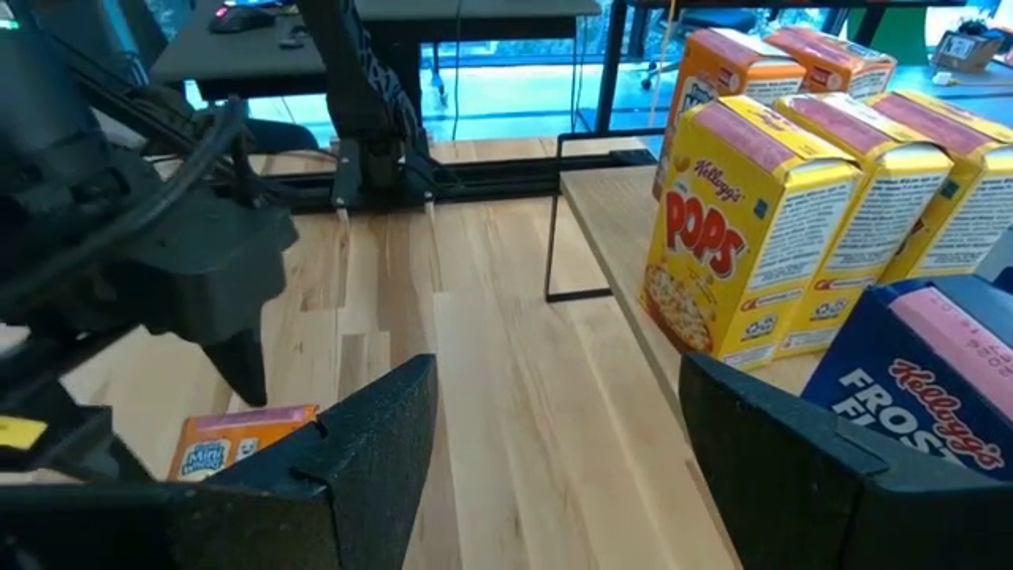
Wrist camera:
Q1. What's the grasp width for the yellow box at pixel x=757, y=187? Measure in centimetres. A rough figure will do. Digits only.
A1. 8

Q2. Need the yellow box at pixel x=757, y=187's length. Measure in centimetres. A rough figure will do. Digits only.
A2. 13

Q3. Depth-wise, the yellow box at pixel x=757, y=187 or the orange box at pixel x=223, y=437: which comes first?
A3. yellow box

